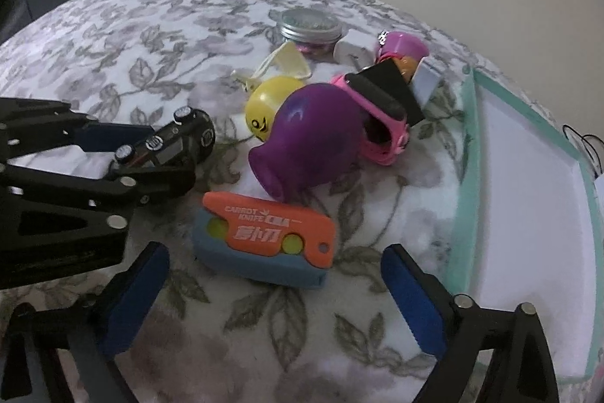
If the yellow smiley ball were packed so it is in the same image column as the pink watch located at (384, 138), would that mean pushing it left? no
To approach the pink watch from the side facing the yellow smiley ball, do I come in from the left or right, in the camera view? left
